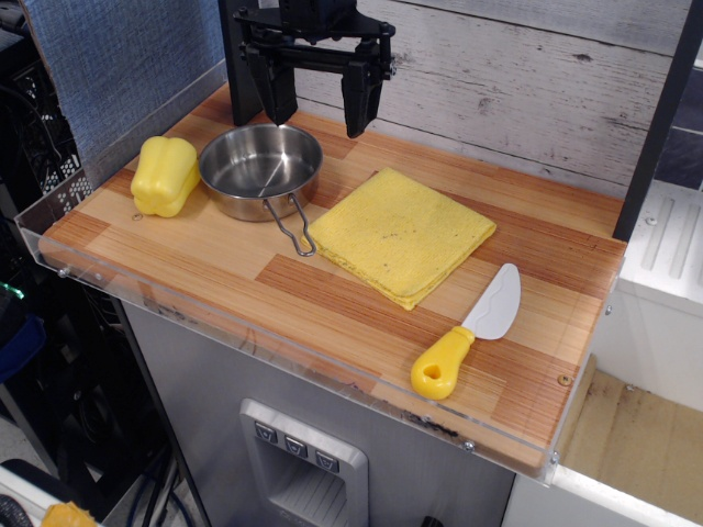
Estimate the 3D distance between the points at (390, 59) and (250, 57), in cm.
8.6
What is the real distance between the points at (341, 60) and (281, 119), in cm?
6.3
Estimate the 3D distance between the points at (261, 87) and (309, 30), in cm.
5.4
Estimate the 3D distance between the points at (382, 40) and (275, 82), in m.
0.079
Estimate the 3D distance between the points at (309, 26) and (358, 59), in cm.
3.3
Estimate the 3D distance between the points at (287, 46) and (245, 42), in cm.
2.7
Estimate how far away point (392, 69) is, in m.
0.384
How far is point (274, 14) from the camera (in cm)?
39.8
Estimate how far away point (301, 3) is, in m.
0.368
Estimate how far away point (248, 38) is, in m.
0.410
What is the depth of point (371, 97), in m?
0.412
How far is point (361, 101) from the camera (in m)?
0.389
